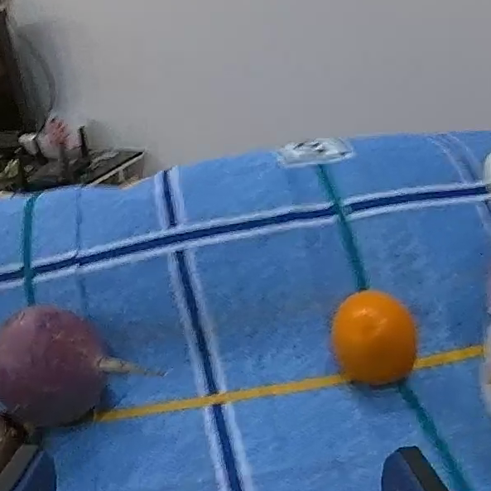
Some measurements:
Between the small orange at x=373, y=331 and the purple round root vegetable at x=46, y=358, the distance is 13 centimeters.
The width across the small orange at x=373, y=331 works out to 3 centimeters.
